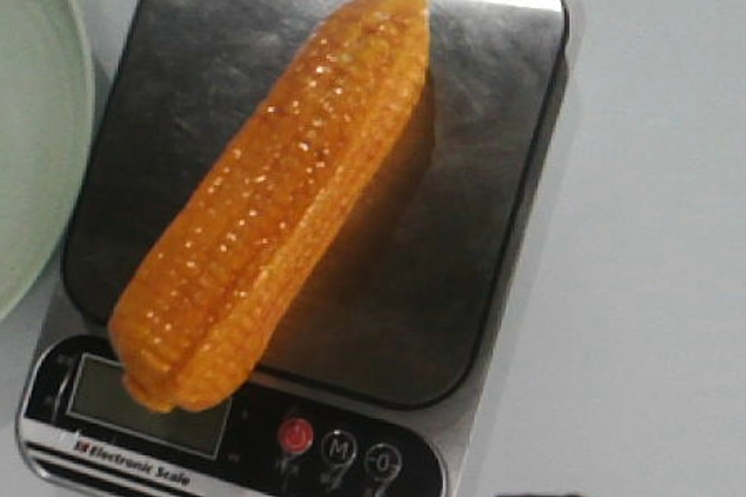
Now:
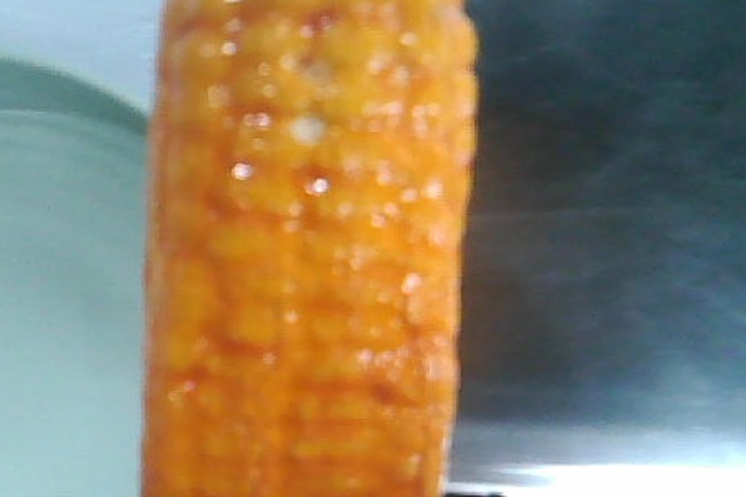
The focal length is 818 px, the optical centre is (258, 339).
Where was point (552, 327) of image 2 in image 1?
[193, 122]
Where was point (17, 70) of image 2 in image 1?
out of view
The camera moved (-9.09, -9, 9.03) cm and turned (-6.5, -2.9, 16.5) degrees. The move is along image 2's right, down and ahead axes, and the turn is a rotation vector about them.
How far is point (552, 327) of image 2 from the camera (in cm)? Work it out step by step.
Same point in image 1: (193, 122)
Lens distortion: small
With the camera's turn undone = (193, 122) rotated by (6.5, 2.9, -16.5) degrees = (158, 44)
Parallax in x = 158 - 552 = -394 px
Pixels from centre = 158 - 258 = -100 px
Depth = (focal length * move right - pixels from centre * move ahead) / parallax = (818 * (-9.09) - (-100) * 9.03) / (-394) = (-7435.62 - (-903)) / (-394) = -6532.62 / (-394) = 16.6 cm
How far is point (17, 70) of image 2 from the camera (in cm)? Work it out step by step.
Same point in image 1: out of view, so can't triangulate
Depth ≈ 20.3 cm
